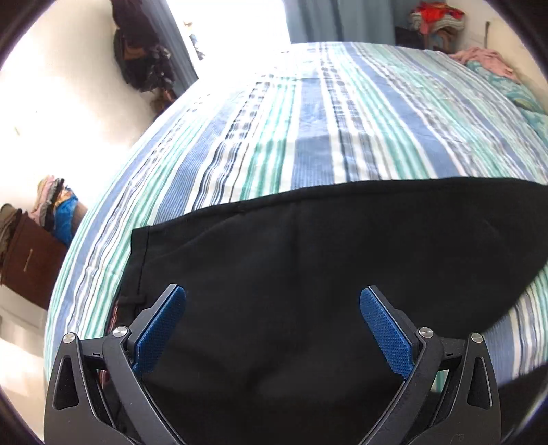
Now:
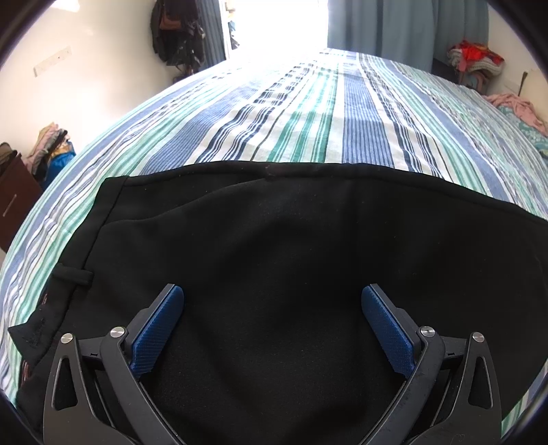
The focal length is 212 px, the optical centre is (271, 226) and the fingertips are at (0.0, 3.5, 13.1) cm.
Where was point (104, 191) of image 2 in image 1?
[135, 240]
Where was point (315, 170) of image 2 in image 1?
[269, 201]
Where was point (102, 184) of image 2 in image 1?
[131, 234]
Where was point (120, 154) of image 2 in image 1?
[133, 205]
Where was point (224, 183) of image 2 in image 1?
[215, 221]
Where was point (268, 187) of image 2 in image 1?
[241, 221]
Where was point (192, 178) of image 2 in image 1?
[195, 221]
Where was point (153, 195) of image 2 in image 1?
[171, 236]
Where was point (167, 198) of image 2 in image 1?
[182, 238]
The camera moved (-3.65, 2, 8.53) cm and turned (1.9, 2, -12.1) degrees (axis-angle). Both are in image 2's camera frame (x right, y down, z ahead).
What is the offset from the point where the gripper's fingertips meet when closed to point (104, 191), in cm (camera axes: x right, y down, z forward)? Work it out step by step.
Match in image 1: (135, 240)
Lens distortion: too large to triangulate
Depth by eye ≈ 16.0 cm
Right of the camera ≈ -16.7 cm
Down from the camera ≈ -3.5 cm
From the fingertips = (right, down, depth) − fingertips = (-16.7, -3.5, 16.0) − (0.0, 3.5, 13.1) = (-16.7, -7.0, 2.9) cm
Would the fingertips close on that exact spot? no
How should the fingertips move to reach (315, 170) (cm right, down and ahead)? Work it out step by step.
Match in image 1: (269, 201)
Lens distortion: small
Without the rotation = (269, 201) rotated by (-1.9, -2, 12.1) degrees = (266, 207)
Parallax in x = 266 − 315 = -49 px
Pixels from centre = 266 − 271 = -5 px
Depth = (focal length × move right − pixels from centre × move ahead) / parallax = (212 × (-3.65) − (-5) × 8.53) / (-49) = (-773.8 − (-42.65)) / (-49) = -731.15 / (-49) = 14.9 cm
Right of the camera ≈ 3.2 cm
Down from the camera ≈ -4.1 cm
From the fingertips = (right, down, depth) − fingertips = (3.2, -4.1, 14.9) − (0.0, 3.5, 13.1) = (3.2, -7.6, 1.8) cm
Would the fingertips close on that exact spot? no
